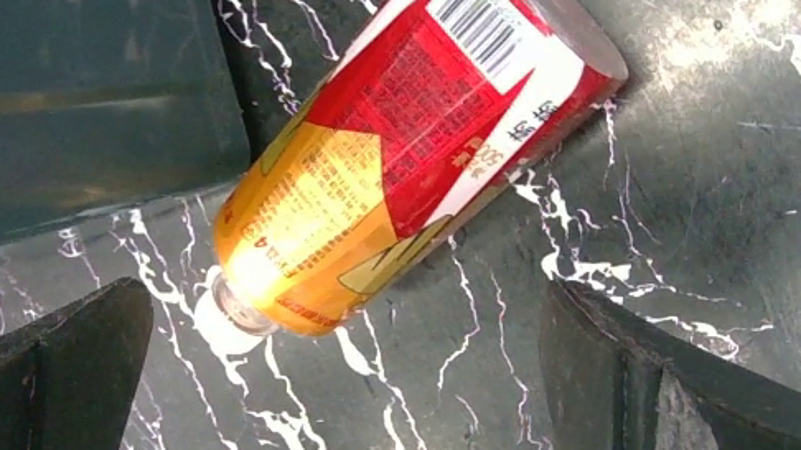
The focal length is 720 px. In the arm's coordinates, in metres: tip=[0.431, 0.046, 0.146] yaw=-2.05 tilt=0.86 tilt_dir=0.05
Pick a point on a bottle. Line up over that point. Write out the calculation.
Bottle: pixel (478, 68)
Going straight down, the gripper lands at: (529, 207)
Offset right in the image ≈ 0.006 m (measured in the arm's xy plane; from this camera angle, the point appears left of the landing spot)
Offset up in the image ≈ 0.048 m
Image right, in the arm's axes = (cos(yaw), sin(yaw)) = (cos(-2.05), sin(-2.05)) = (-0.461, -0.887)
Image up, in the arm's axes = (-sin(yaw), cos(yaw)) = (0.887, -0.461)
Move = offset right × image right + offset up × image up = 0.006 × (-0.461, -0.887) + 0.048 × (0.887, -0.461) = (0.040, -0.027) m
New position = tip + move = (0.431, 0.046) + (0.040, -0.027) = (0.471, 0.019) m
Length of the move = √(0.040² + (-0.027)²) = 0.048 m
Lined up before the move (within 0.02 m)? 0.048 ≥ 0.02, so no
